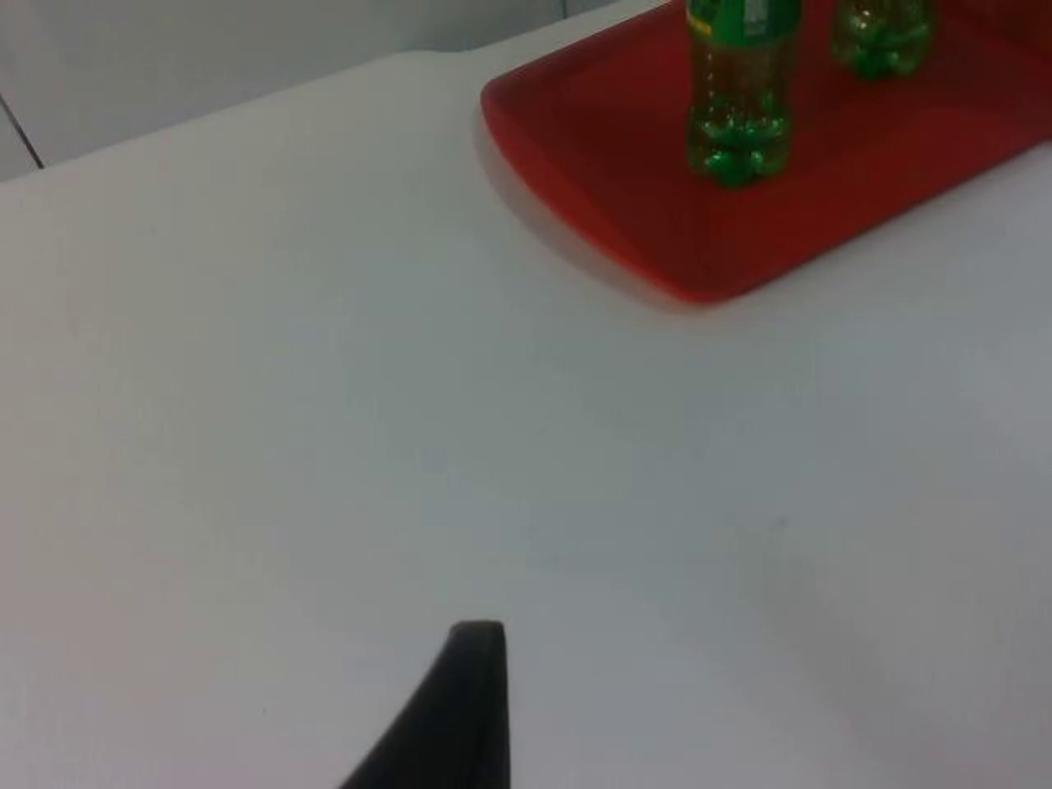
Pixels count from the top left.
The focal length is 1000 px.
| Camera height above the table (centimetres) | 39.5 |
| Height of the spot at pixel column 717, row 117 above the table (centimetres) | 4.9 |
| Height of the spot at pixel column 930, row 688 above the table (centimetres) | 0.0 |
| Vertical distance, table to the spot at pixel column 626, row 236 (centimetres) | 2.0 |
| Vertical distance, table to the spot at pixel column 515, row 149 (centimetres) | 2.0 |
